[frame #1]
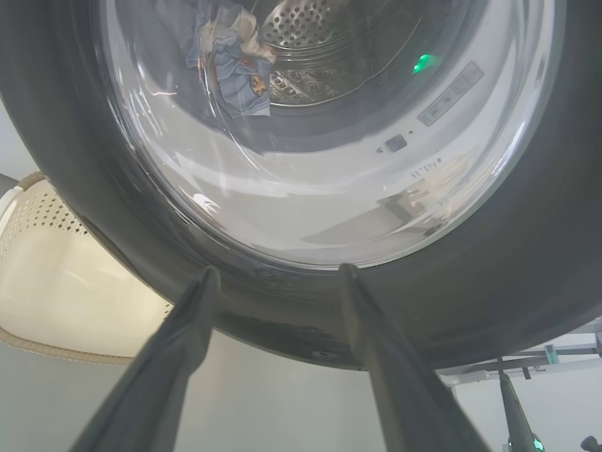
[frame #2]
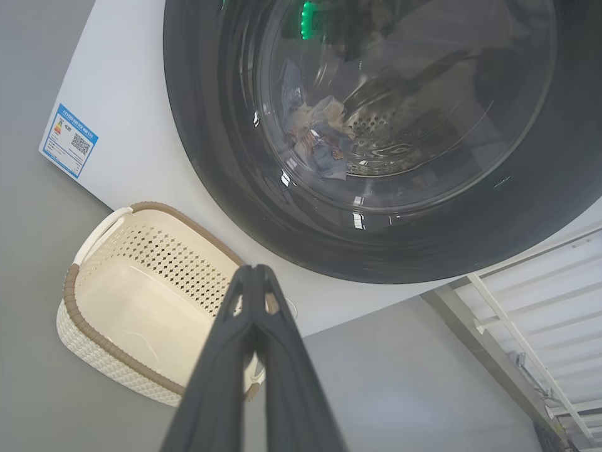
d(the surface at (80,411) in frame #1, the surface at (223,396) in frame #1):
9.0 inches
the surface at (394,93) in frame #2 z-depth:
14.4 inches
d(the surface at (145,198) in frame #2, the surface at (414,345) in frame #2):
40.9 inches
